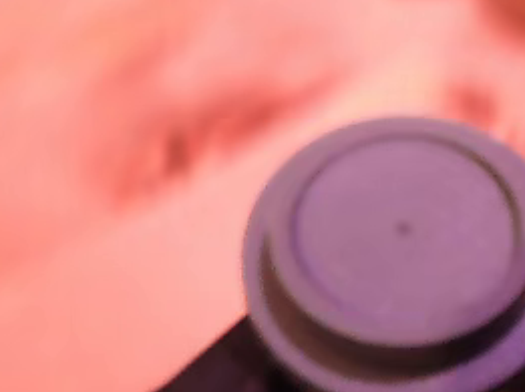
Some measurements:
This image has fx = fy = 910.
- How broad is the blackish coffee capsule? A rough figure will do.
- 0.03 meters
